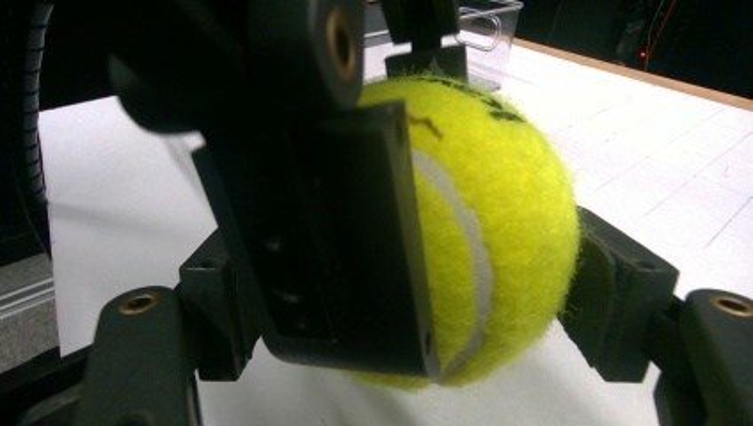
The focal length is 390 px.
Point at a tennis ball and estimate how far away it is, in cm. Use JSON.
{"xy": [498, 210], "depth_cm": 5.0}
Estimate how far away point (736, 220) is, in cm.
21.2
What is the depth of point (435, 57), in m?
0.123
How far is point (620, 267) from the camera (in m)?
0.071
